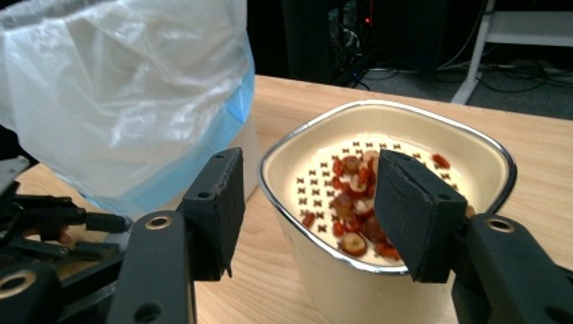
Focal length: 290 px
how far away is pixel (360,281) from the camera in this shot
=> 157 millimetres
Along the viewing direction, how far away is pixel (325,147)?
=> 253 millimetres
how far away is pixel (534,37) from the camera in this shot
=> 1364 millimetres
